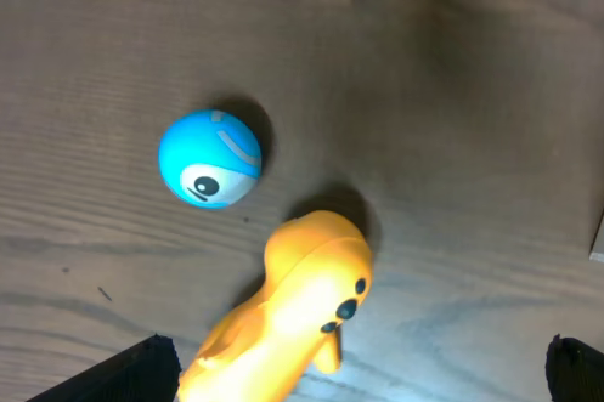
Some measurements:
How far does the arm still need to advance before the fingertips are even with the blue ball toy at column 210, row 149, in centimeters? The blue ball toy at column 210, row 149: 13.9 cm.
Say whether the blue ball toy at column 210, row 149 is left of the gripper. yep
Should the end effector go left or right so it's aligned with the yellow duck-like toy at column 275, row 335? Left!
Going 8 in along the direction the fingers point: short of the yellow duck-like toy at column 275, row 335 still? nope
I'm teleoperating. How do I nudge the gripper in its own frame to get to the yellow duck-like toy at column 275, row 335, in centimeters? It's 4.3 cm to the left, 7.6 cm down and 9.0 cm forward.
